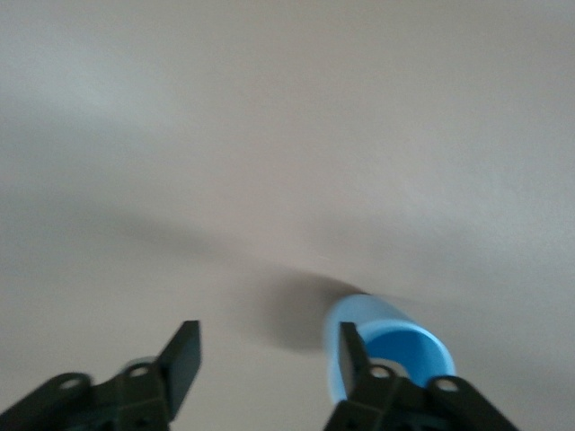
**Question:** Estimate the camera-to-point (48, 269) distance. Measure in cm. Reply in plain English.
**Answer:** Measured from the camera, point (48, 269) is 29.3 cm away.

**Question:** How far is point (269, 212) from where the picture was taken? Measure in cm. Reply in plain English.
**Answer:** In camera coordinates, point (269, 212) has a depth of 29.6 cm.

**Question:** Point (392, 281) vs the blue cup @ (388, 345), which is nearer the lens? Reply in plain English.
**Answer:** Looking at point (392, 281) and the blue cup @ (388, 345), what sits nearer the lens is the blue cup @ (388, 345).

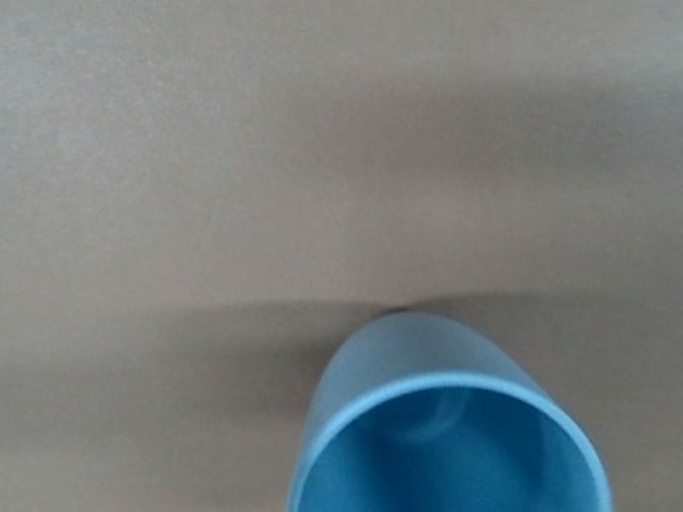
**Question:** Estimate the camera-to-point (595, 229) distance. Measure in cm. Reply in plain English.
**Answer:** Measured from the camera, point (595, 229) is 27.1 cm away.

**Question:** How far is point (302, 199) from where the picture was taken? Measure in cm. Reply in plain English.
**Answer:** In camera coordinates, point (302, 199) has a depth of 26.5 cm.

